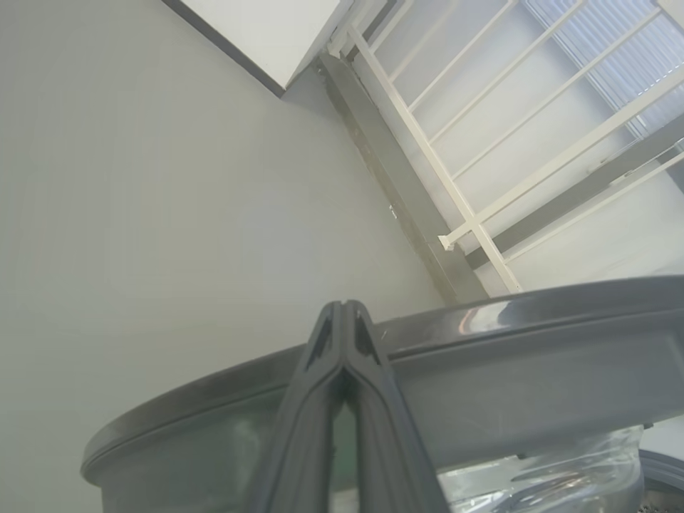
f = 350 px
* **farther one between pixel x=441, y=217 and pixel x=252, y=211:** pixel x=441, y=217
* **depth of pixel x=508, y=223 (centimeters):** 107.3
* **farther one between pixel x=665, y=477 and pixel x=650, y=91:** pixel x=650, y=91
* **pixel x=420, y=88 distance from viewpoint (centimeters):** 113.9
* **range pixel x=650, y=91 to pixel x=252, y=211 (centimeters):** 101.7
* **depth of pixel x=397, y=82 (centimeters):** 118.3
